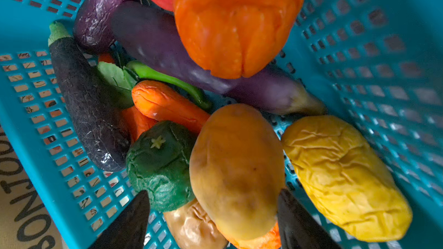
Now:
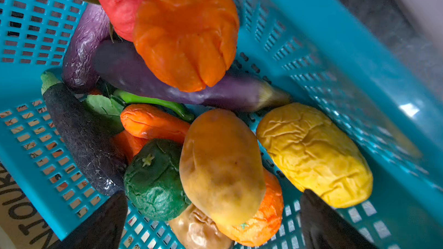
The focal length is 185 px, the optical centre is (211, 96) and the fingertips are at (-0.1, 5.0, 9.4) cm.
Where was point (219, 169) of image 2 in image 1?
[234, 171]
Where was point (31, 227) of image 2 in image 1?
[14, 186]
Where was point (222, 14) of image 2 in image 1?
out of view
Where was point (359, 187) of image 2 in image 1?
[396, 225]
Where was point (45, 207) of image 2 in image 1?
[35, 170]
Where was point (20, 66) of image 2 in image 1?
[29, 9]
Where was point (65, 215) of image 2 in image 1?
[55, 182]
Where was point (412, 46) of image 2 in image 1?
out of view
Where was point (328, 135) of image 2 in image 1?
[370, 160]
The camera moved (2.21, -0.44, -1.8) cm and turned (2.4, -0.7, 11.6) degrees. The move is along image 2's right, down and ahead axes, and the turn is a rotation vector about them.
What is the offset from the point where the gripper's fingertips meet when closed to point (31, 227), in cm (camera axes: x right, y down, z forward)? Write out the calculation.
In image 1: (14, 186)
Lens distortion: small
With the camera's turn undone = (14, 186) rotated by (-2.4, 0.7, -11.6) degrees = (37, 233)
Shift in x = 37 - 31 = 6 px, too small to triangulate
Depth ≈ 18.8 cm
Right of the camera ≈ -18.3 cm
Down from the camera ≈ 12.6 cm
From the fingertips = (right, down, depth) - fingertips = (-18.3, 12.6, 18.8) - (-0.1, 5.0, 9.4) = (-18.2, 7.6, 9.4) cm
Between the fingers? no
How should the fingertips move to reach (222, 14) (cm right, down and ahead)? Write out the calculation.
In image 1: out of view, so can't triangulate
Depth ≈ 10.5 cm
Right of the camera ≈ 0.6 cm
Down from the camera ≈ -4.4 cm
From the fingertips = (right, down, depth) - fingertips = (0.6, -4.4, 10.5) - (-0.1, 5.0, 9.4) = (0.7, -9.4, 1.1) cm
Between the fingers? no
